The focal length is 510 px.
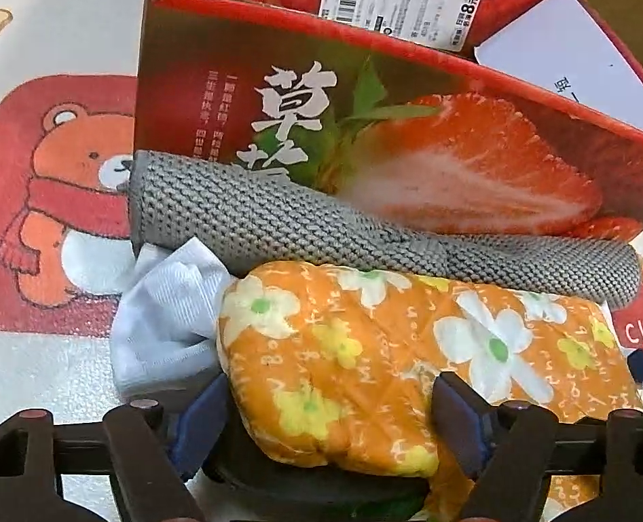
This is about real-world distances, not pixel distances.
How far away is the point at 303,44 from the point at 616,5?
0.754m

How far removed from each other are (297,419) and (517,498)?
73 mm

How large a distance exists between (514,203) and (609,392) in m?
0.112

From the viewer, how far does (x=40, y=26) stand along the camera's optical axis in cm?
30.7

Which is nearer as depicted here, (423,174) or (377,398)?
(377,398)

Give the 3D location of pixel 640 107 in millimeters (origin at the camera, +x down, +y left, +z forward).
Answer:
(-104, -217, 283)

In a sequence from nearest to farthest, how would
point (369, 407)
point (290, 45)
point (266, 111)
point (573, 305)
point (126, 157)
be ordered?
point (369, 407)
point (290, 45)
point (266, 111)
point (573, 305)
point (126, 157)

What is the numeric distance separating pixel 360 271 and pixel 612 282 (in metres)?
0.171

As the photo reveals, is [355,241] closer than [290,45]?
No

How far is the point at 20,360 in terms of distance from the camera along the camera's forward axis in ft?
0.611

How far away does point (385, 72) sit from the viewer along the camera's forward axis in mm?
175

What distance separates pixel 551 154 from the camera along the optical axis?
0.217m

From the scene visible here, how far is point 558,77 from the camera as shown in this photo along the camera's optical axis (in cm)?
34.4

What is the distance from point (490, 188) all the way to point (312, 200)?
9.3 cm

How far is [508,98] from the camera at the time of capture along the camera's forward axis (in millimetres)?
187

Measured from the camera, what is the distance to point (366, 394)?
13.9cm

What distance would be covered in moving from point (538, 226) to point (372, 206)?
3.98 inches

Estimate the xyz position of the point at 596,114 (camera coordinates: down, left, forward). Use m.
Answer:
(-0.066, -0.124, 0.197)

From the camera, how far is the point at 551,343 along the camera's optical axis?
0.616 feet

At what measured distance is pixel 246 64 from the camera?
0.168 m

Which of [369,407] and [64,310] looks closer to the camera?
[369,407]

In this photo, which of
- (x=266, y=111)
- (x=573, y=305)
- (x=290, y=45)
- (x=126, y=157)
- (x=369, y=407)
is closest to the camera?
(x=369, y=407)

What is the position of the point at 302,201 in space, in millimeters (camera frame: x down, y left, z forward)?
(-24, 8, 199)
